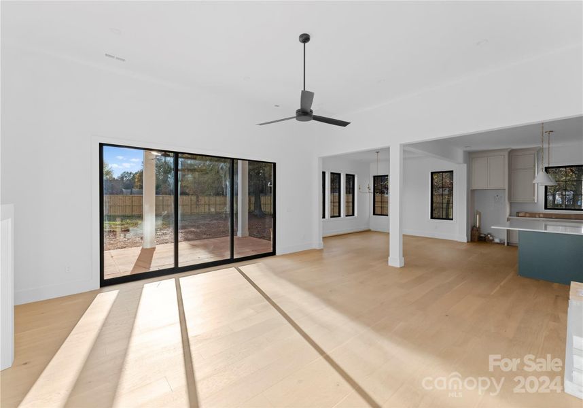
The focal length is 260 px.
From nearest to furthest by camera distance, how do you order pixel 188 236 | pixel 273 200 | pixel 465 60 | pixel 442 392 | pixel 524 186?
pixel 442 392, pixel 465 60, pixel 188 236, pixel 273 200, pixel 524 186

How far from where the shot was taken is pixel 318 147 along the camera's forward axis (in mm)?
7027

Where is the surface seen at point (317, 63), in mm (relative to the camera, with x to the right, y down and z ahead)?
(393, -2107, 3891)

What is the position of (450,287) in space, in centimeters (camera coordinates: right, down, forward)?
(255, 134, 414)

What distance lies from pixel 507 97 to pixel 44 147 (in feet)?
22.3

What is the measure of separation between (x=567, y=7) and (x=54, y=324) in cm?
656

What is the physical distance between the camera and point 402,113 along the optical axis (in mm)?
5191

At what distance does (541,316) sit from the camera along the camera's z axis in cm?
315

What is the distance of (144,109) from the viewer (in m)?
4.43

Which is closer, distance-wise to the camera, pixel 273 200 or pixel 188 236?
pixel 188 236

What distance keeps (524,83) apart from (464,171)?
16.5 ft

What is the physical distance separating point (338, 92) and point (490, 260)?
5187 millimetres

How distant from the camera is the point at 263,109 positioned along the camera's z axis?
595 centimetres

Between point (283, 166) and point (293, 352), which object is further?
point (283, 166)

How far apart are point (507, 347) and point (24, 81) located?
21.4ft

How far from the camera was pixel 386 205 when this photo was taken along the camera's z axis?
415 inches

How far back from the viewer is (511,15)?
2.86 meters

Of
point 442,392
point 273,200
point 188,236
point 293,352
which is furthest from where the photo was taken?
point 273,200

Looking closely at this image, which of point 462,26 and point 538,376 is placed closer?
point 538,376

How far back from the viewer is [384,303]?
351 centimetres

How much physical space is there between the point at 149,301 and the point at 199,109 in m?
3.50

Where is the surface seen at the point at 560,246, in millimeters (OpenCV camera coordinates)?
(4484, 709, 4324)

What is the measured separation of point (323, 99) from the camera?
531 cm
